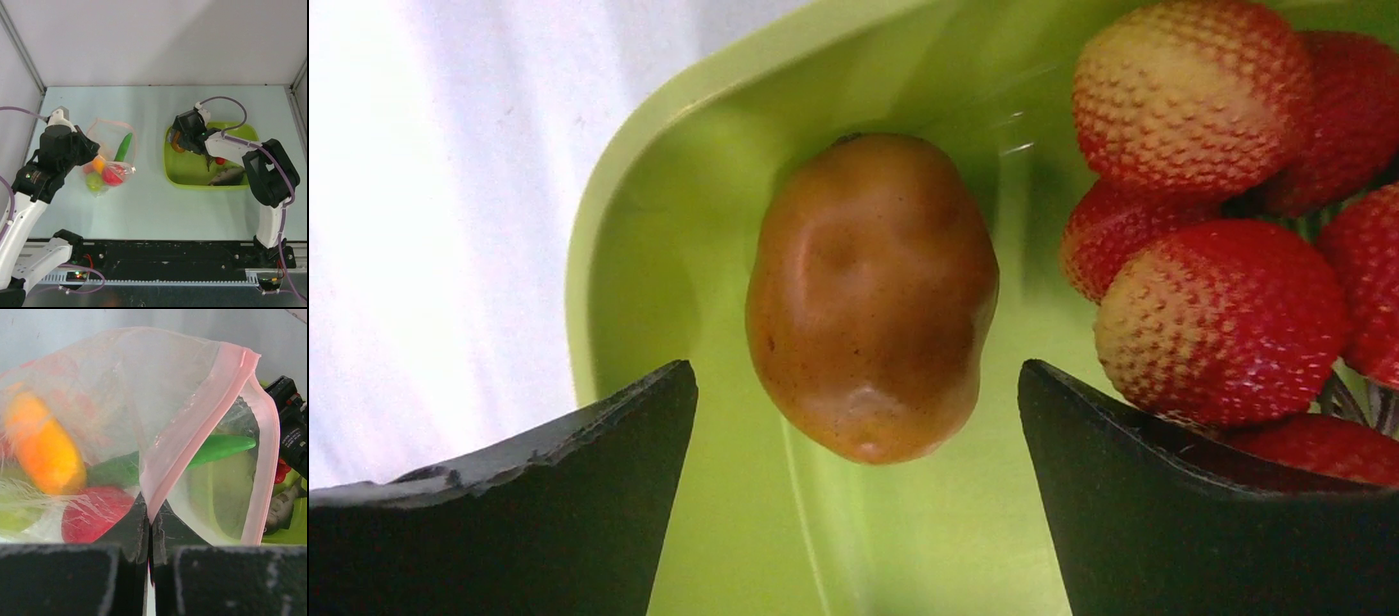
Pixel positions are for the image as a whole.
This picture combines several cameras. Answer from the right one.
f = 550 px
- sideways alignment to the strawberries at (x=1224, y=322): right: 0.06m
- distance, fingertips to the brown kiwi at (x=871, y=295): 0.03m
